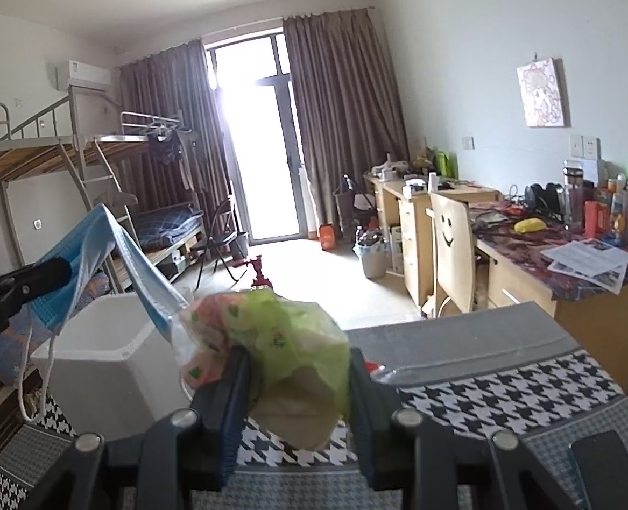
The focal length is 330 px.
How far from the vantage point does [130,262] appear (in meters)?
0.185

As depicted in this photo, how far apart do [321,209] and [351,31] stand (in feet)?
7.294

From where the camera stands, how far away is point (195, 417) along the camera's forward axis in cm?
7.5

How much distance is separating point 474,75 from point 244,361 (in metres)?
2.183

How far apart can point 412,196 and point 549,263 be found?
3.720 feet

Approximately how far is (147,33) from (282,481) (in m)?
4.677

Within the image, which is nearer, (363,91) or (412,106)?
(412,106)

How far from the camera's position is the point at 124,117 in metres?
2.202

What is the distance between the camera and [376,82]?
339.9cm

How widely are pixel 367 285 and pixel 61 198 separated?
295.1cm

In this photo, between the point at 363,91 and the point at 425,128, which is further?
the point at 363,91

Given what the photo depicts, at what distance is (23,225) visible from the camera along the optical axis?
193.7cm

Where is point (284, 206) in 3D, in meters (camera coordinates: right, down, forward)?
(-0.360, -0.593, 4.025)

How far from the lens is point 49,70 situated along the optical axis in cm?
212.0

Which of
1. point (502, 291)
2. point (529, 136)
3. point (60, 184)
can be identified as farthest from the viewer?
point (60, 184)

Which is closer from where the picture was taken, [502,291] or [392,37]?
[502,291]

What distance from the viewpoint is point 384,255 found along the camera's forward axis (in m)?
2.624

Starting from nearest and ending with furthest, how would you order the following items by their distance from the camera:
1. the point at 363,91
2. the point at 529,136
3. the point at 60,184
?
the point at 529,136 < the point at 60,184 < the point at 363,91

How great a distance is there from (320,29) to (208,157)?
6.688ft

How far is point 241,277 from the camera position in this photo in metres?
3.070

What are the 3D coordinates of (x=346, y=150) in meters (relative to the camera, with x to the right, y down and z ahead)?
(0.384, -1.195, 3.651)

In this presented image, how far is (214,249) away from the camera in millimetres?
3507

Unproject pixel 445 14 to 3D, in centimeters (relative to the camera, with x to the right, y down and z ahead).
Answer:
(92.8, -166.9, 169.4)
